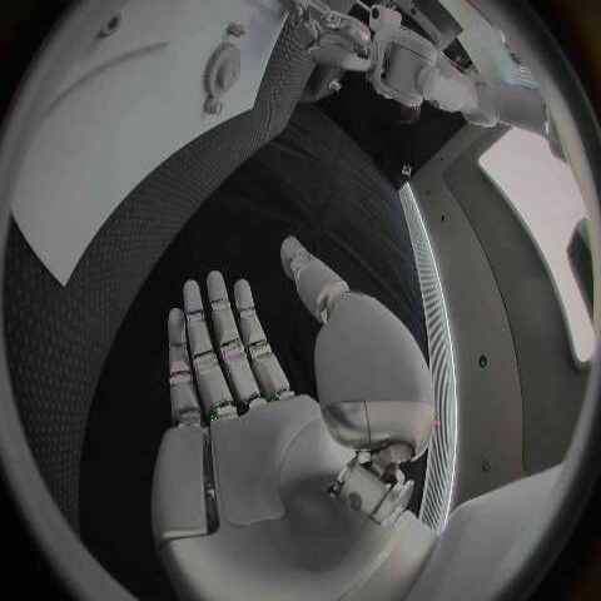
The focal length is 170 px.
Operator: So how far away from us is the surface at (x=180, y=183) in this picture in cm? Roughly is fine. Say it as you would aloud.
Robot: Nineteen centimetres.
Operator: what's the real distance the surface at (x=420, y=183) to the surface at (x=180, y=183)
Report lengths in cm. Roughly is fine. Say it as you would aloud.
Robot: Three hundred twenty-five centimetres.
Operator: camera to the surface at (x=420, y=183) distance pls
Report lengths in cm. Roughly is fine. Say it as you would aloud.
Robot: Two hundred ten centimetres.
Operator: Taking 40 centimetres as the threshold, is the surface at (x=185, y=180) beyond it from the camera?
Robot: No.
